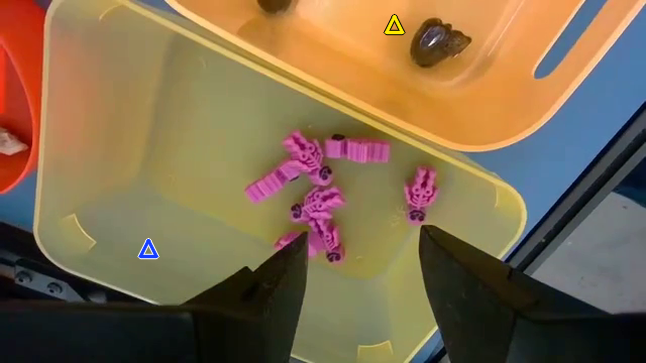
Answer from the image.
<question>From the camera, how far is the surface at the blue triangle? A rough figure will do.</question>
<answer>Approximately 181 millimeters</answer>
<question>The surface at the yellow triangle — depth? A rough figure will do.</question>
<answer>Approximately 154 millimeters</answer>
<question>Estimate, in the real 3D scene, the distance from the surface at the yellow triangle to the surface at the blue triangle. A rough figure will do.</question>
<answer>Approximately 174 millimeters</answer>
